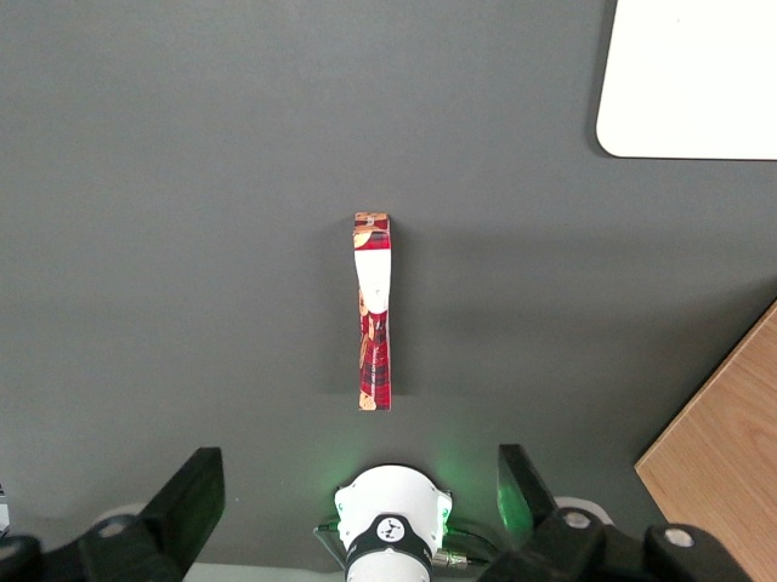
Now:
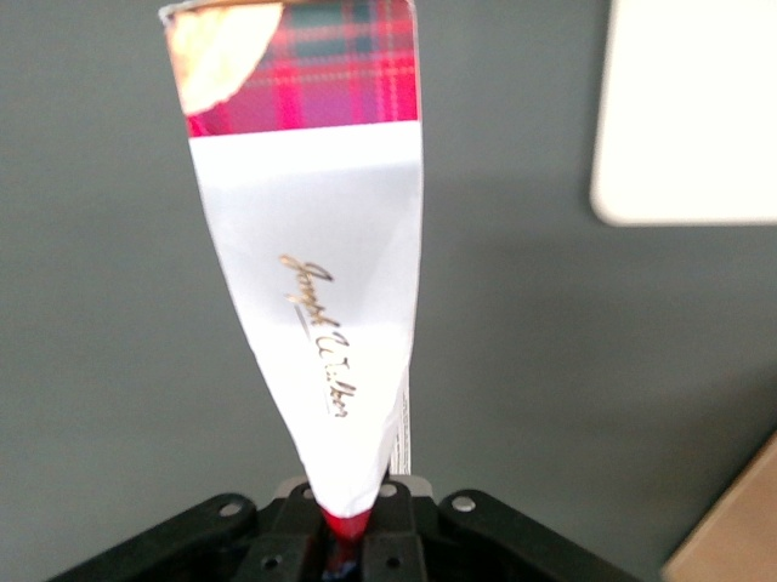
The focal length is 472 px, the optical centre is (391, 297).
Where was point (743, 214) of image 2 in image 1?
[718, 156]
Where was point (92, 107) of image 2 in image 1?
[162, 37]
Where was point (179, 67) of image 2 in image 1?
moved
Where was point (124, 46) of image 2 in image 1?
out of view
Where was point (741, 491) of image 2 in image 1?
[700, 399]
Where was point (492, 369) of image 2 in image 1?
[498, 287]
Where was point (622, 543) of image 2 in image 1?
[599, 447]
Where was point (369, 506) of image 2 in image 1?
moved
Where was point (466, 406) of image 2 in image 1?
[474, 321]
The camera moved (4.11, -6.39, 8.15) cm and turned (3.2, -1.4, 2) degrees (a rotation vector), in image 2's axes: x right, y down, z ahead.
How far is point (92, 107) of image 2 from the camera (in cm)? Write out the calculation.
Match in image 1: (162, 37)
Lens distortion: small
Without the rotation = (162, 37) rotated by (-3.2, 1.4, -2) degrees = (174, 81)
Shift in x = 174 - 92 = 82 px
Pixels from centre = 174 - 391 = -217 px
Depth = (focal length × move right - pixels from centre × move ahead) / shift = (472 × 4.11 - (-217) × 8.15) / 82 = (1939.92 - (-1768.55)) / 82 = 3708.47 / 82 = 45.2 cm
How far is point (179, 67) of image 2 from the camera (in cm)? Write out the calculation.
Match in image 1: it moved, so can't triangulate
Estimated depth ≈ 8.6 cm
